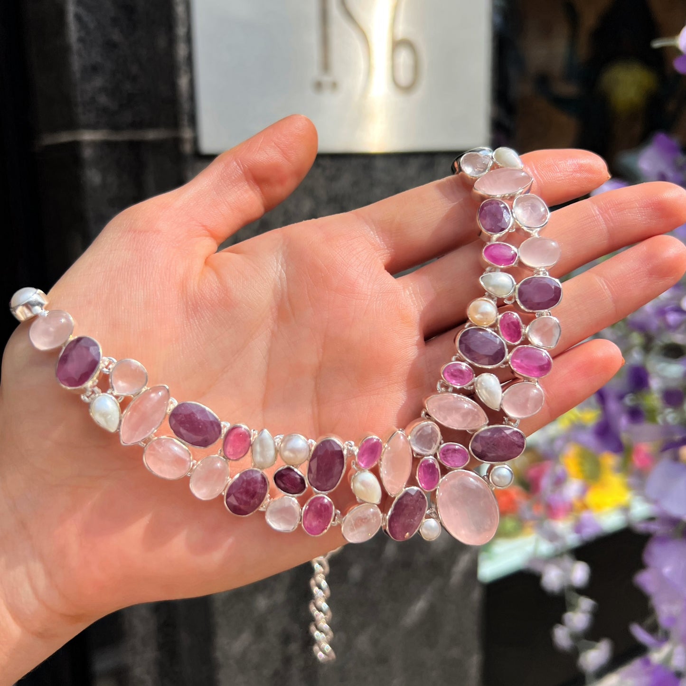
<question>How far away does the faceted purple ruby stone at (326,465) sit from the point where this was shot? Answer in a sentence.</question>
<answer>The faceted purple ruby stone at (326,465) appears at a camera distance of 21.2 cm.</answer>
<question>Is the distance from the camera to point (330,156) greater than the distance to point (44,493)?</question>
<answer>Yes.</answer>
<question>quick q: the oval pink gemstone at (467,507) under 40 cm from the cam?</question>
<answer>Yes.</answer>
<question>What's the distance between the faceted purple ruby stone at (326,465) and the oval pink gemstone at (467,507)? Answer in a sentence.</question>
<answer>From the faceted purple ruby stone at (326,465) to the oval pink gemstone at (467,507) it is 4.3 cm.</answer>
